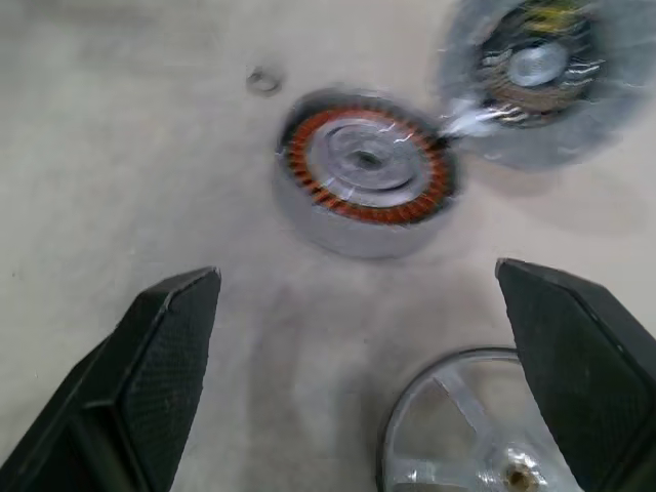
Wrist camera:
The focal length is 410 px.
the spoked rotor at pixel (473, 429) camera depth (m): 0.143
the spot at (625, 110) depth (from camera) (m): 0.149
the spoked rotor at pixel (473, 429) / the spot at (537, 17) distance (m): 0.162
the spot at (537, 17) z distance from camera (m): 0.162
